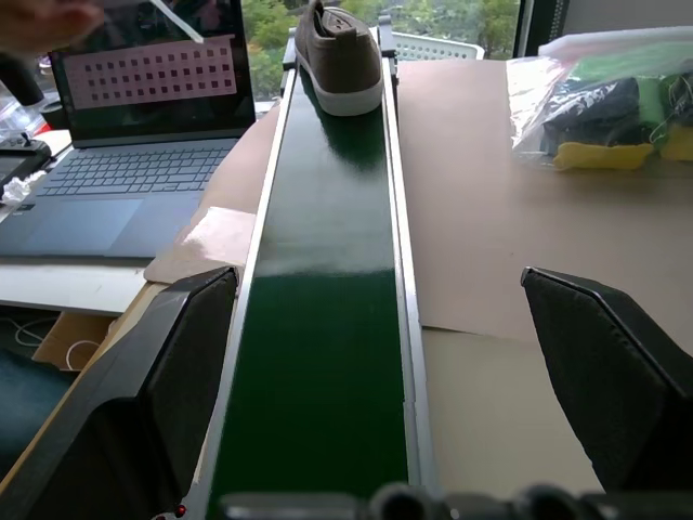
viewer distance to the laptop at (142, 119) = 635 mm
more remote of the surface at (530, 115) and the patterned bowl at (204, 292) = not found
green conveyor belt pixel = (326, 325)
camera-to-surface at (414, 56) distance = 886 mm
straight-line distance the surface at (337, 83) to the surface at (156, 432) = 323 mm
